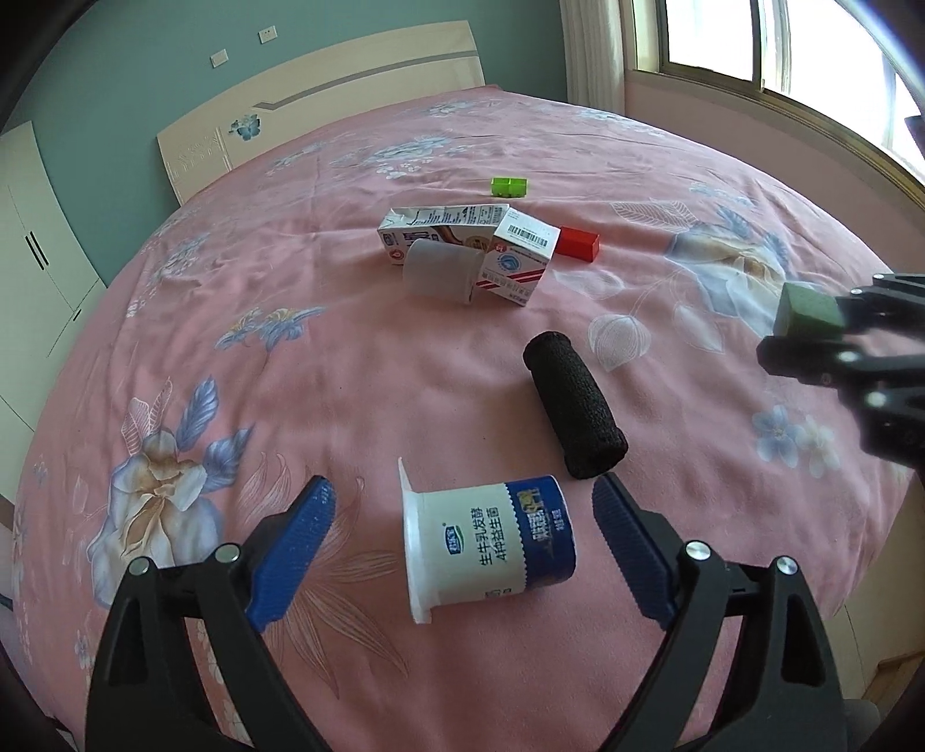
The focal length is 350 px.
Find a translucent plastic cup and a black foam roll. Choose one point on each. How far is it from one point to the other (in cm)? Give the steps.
Translucent plastic cup: at (443, 269), depth ≈ 27.3 cm
Black foam roll: at (574, 405), depth ≈ 17.5 cm
Offset in the image plane ≈ 12.6 cm
Depth offset = 27.3 − 17.5 = 9.8 cm
Distance = √(offset in the image plane² + depth offset²) = √(12.6² + 9.8²) = 16.0 cm
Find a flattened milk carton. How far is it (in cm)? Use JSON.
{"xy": [431, 229], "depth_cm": 28.9}
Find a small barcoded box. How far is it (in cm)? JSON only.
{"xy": [518, 264], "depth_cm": 24.2}
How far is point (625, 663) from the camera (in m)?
0.109
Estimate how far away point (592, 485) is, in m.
0.171
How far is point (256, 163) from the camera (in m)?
1.188
